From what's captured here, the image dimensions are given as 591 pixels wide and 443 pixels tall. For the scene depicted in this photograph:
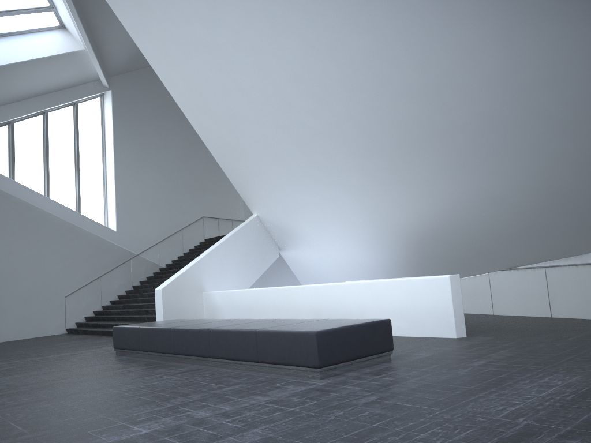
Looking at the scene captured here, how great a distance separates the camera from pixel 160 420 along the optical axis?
4.70m

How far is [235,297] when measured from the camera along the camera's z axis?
537 inches

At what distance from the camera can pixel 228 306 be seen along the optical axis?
13.8 m

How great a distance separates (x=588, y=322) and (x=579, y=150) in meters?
3.54

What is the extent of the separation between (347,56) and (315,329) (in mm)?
5523

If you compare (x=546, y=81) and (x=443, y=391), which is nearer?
(x=443, y=391)

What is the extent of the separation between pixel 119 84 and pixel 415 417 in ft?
67.3

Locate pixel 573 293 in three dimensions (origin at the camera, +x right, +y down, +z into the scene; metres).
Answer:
(5.75, 1.50, 10.59)

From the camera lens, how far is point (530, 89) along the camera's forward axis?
7952 mm

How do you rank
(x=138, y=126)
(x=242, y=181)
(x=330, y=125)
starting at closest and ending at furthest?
(x=330, y=125), (x=242, y=181), (x=138, y=126)

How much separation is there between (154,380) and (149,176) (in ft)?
54.2

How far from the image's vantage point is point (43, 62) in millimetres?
16718

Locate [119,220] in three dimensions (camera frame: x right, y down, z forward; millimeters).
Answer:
(-7053, -35, 20542)

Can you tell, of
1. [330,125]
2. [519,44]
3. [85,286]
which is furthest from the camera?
[85,286]

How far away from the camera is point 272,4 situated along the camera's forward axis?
961 cm

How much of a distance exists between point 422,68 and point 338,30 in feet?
5.46

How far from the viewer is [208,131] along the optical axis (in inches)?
606

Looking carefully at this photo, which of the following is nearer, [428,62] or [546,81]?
[546,81]

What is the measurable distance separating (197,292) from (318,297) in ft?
15.1

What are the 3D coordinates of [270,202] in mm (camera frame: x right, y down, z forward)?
(-816, -624, 17031)

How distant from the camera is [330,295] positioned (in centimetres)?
1106

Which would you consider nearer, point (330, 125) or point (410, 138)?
point (410, 138)

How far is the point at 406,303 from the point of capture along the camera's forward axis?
9626mm
